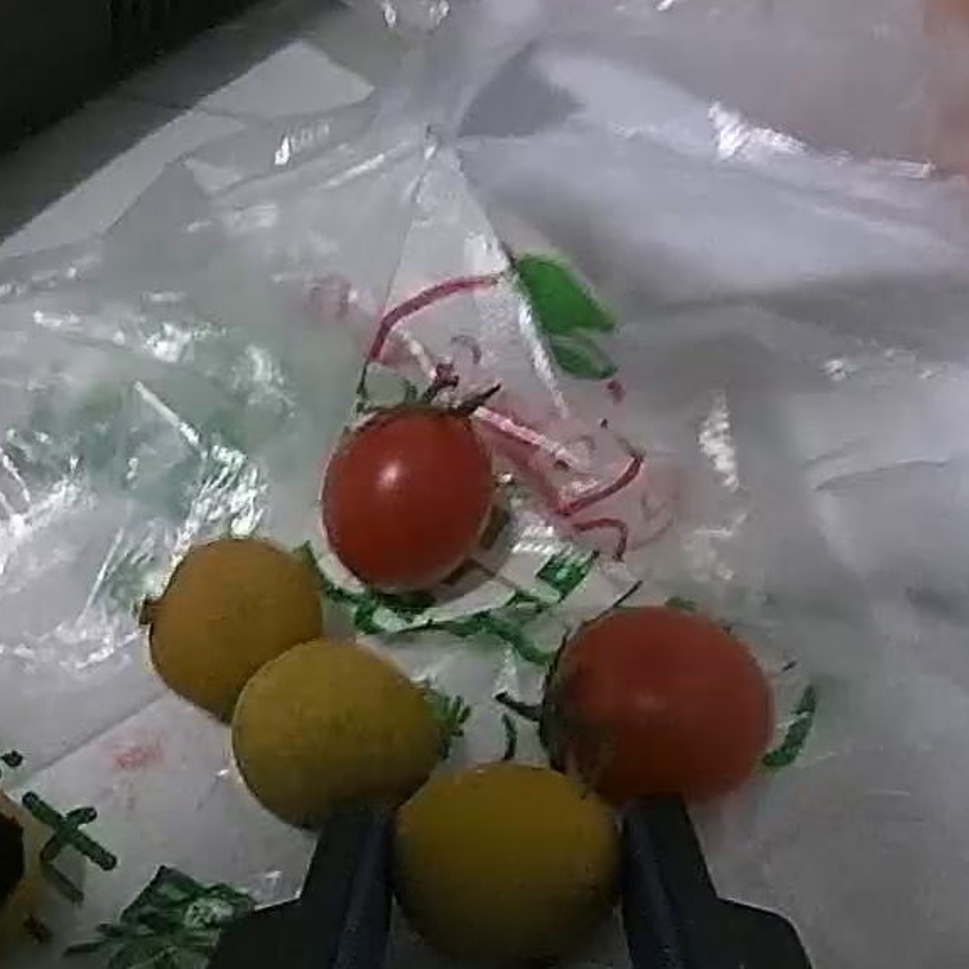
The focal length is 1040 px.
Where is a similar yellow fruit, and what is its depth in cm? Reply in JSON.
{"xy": [503, 851], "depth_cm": 10.9}
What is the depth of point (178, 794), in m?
0.145
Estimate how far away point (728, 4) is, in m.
0.185
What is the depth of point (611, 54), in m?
0.153
